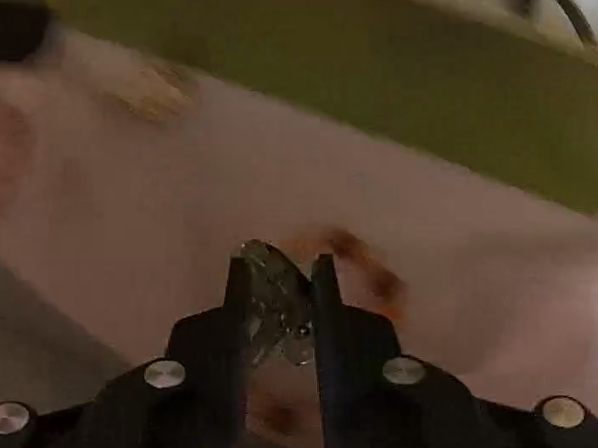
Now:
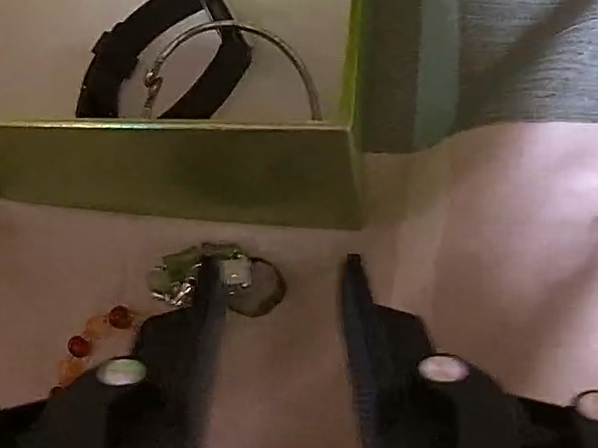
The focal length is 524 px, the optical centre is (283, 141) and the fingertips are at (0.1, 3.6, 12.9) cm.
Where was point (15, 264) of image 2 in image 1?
[197, 150]
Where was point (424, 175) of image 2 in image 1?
out of view
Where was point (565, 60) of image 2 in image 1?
out of view
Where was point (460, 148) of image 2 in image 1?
out of view
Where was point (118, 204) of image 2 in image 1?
[363, 117]
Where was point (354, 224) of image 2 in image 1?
[596, 212]
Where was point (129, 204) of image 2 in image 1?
[378, 120]
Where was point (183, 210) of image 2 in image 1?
[441, 145]
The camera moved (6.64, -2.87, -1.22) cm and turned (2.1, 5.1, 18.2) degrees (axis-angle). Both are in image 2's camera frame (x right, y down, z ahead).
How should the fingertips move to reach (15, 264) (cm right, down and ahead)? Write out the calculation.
Match in image 1: (197, 150)
Lens distortion: too large to triangulate
Depth by eye ≈ 18.2 cm
Right of the camera ≈ -10.5 cm
Down from the camera ≈ 4.8 cm
From the fingertips = (right, down, depth) − fingertips = (-10.5, 4.8, 18.2) − (0.1, 3.6, 12.9) = (-10.6, 1.2, 5.3) cm
Is that point where the fingertips would close? no
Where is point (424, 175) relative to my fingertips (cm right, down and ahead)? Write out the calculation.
Match in image 1: out of view, so can't triangulate
Depth by eye ≈ 16.9 cm
Right of the camera ≈ 4.7 cm
Down from the camera ≈ 1.1 cm
From the fingertips = (right, down, depth) − fingertips = (4.7, 1.1, 16.9) − (0.1, 3.6, 12.9) = (4.6, -2.5, 4.0) cm
Is that point where the fingertips would close? no
